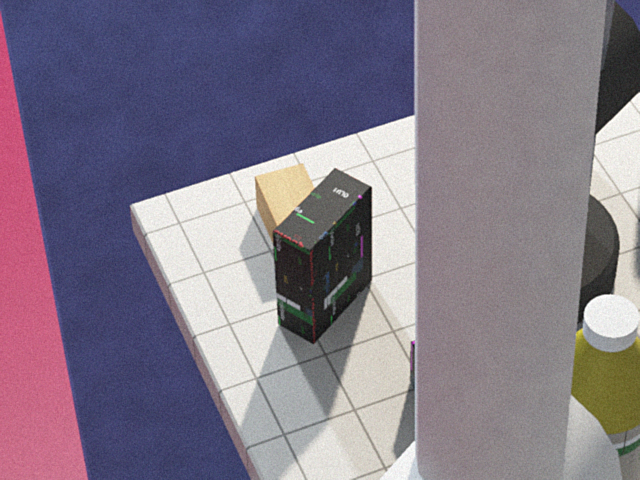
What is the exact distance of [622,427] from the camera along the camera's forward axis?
3.844ft

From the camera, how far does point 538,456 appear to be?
3.445 feet

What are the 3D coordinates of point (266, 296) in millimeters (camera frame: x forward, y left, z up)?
(1376, 35, -37)

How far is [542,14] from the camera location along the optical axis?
817mm

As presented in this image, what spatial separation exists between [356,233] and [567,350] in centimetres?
33.8

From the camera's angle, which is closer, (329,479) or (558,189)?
(558,189)

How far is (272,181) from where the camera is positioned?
139.9 cm

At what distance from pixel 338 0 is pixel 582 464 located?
0.772 meters

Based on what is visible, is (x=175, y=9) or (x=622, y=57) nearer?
(x=622, y=57)

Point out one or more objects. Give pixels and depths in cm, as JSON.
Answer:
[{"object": "box", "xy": [323, 255], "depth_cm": 129.6}]

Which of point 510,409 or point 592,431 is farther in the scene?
point 592,431

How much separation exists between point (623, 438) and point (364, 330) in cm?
23.2

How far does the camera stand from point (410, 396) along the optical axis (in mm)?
1320

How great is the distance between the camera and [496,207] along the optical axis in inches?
35.46

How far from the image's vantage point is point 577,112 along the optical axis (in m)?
0.873

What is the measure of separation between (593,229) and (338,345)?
0.184m

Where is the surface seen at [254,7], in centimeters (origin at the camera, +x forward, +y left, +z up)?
(176.7, 5.6, 19.7)

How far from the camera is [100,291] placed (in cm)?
195.3
